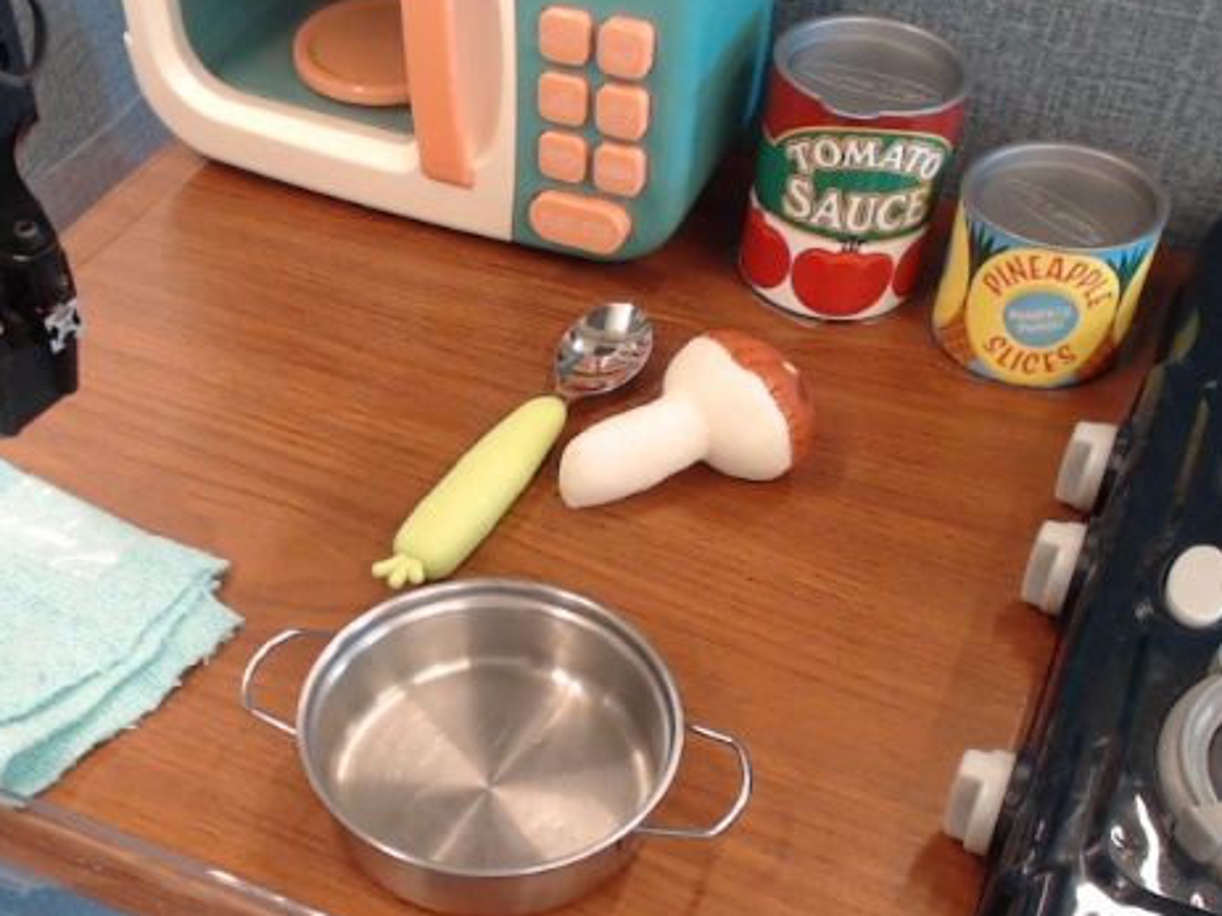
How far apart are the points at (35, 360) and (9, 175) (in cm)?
4.9
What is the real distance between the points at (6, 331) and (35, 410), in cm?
3.9
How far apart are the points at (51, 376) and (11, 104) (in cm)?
6.7
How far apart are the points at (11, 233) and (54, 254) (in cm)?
1.9
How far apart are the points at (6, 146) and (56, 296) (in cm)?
3.9
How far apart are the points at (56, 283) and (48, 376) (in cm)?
3.4
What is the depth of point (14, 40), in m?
0.37
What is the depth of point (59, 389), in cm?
41.2
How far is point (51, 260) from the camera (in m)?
0.37
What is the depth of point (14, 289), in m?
0.37
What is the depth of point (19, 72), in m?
0.37
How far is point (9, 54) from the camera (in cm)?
36.7
